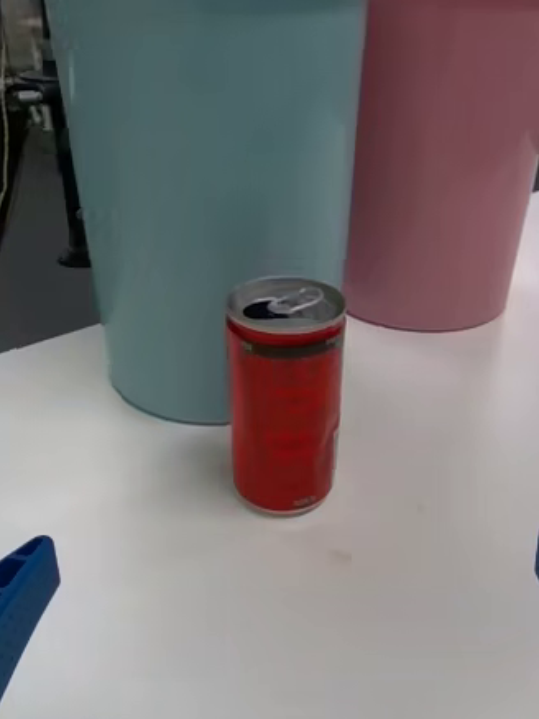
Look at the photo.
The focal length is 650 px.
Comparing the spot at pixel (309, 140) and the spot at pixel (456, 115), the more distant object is the spot at pixel (456, 115).
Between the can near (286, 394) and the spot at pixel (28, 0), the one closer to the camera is the can near (286, 394).
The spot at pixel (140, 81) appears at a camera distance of 27.7 cm.
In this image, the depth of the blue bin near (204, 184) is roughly 29.8 cm.
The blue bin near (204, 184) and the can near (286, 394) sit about 10.5 cm from each other.
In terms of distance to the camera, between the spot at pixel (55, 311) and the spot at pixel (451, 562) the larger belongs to the spot at pixel (55, 311).
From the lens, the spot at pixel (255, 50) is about 27.1 cm away.
